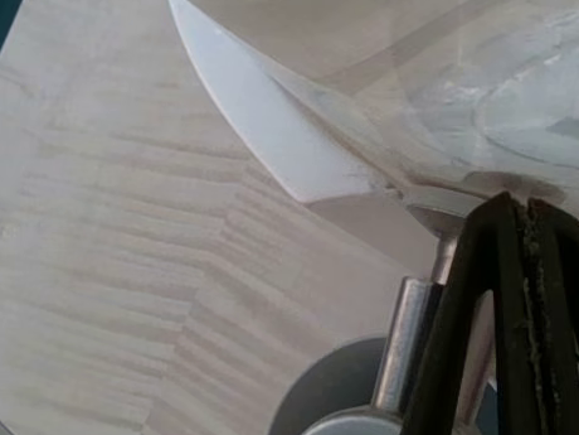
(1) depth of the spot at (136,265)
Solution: 45.4 cm
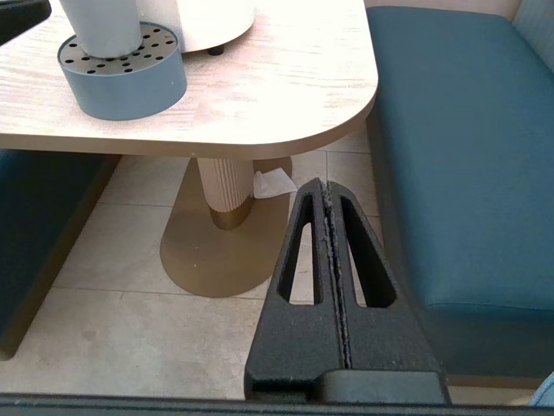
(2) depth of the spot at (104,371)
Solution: 90.2 cm
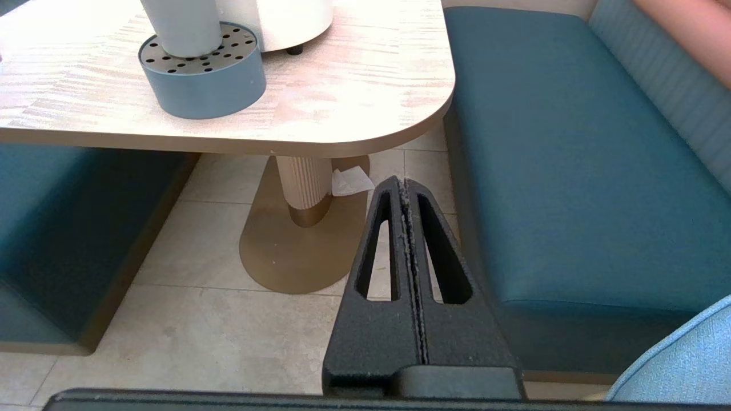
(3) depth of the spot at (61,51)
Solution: 48.0 cm
